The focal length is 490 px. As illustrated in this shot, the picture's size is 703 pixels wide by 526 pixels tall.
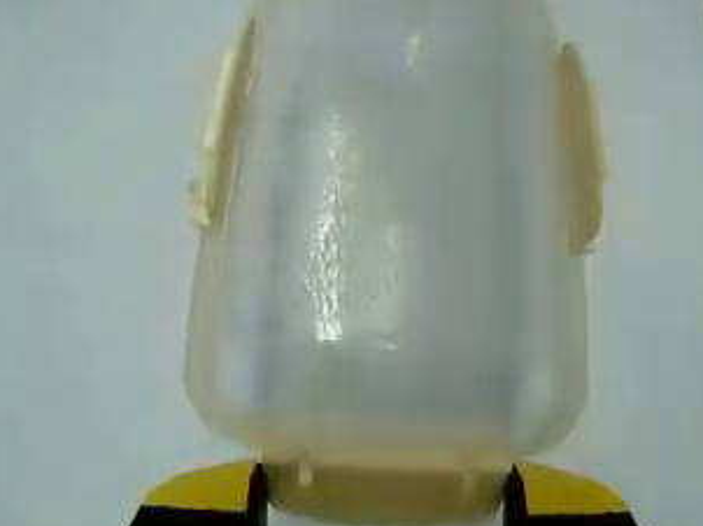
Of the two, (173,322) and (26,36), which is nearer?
(173,322)

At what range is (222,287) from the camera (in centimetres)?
17.4

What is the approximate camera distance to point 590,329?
0.200 m

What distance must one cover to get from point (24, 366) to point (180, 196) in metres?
0.128

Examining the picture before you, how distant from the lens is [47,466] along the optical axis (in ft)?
0.672

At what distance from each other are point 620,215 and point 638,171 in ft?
0.092

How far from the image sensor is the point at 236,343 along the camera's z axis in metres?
0.166

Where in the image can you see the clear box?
[394, 210]

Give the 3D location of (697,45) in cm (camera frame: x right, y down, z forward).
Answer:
(21.2, -13.4, 22.7)

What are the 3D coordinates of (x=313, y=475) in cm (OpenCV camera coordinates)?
(-1.0, 5.1, 11.0)

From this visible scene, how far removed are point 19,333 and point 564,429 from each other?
0.274 metres

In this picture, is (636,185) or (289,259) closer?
(289,259)

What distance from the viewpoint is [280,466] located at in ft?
0.361

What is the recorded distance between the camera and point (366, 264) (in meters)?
0.171

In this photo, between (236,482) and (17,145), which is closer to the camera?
(236,482)

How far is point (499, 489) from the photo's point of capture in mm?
105

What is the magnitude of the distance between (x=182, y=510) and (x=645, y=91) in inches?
10.90

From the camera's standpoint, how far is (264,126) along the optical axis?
0.191 metres
